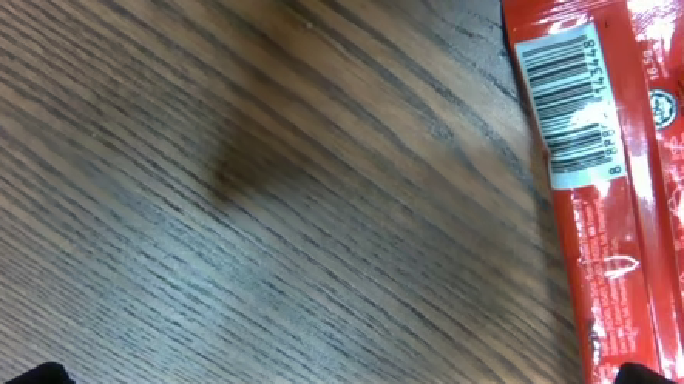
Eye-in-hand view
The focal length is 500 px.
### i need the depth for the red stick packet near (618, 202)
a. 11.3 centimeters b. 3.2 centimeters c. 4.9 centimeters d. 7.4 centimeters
a.

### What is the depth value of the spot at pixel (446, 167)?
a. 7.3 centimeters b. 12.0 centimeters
b.

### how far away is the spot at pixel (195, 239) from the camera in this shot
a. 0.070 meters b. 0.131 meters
b.

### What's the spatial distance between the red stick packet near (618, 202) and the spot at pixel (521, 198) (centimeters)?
2.1 centimeters

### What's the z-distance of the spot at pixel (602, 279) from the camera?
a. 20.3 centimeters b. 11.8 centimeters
b.

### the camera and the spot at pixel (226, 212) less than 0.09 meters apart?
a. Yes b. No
b.

